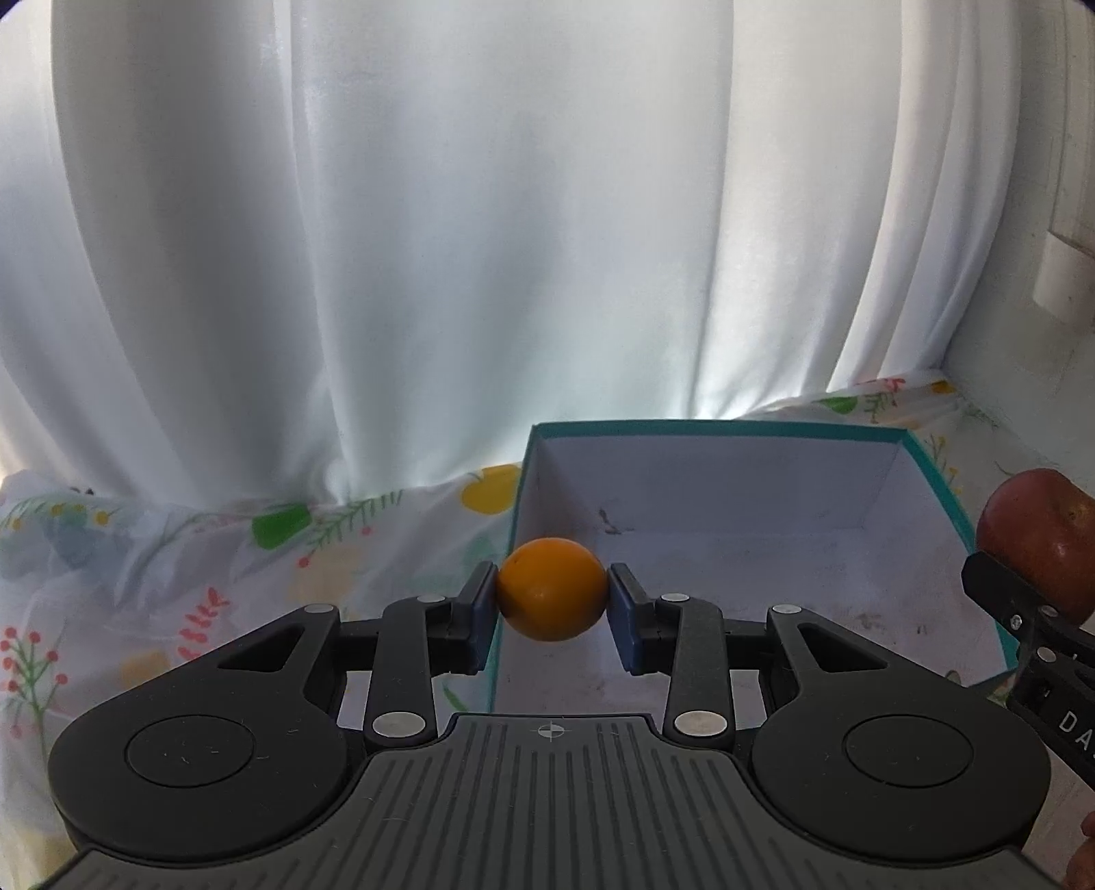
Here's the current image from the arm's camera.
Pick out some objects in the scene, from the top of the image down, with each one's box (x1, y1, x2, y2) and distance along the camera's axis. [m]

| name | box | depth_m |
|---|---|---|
| white curtain | [0, 0, 1018, 505] | 0.274 |
| white box | [493, 421, 1014, 724] | 0.376 |

